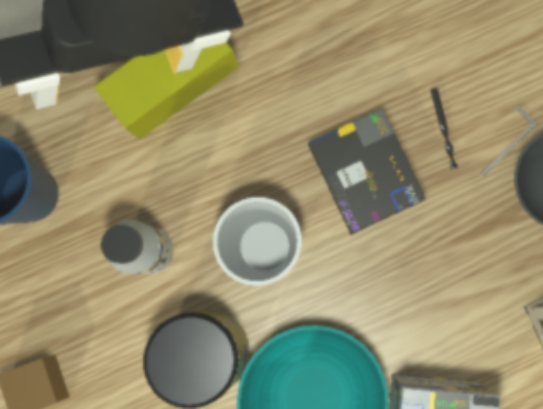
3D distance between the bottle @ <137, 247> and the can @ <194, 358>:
9.6 cm.
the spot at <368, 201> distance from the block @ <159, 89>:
20.5 cm.
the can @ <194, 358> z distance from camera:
72.3 cm.
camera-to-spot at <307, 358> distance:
82.1 cm.
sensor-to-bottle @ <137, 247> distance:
72.4 cm.
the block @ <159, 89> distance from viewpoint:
79.2 cm.
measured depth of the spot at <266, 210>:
78.3 cm.
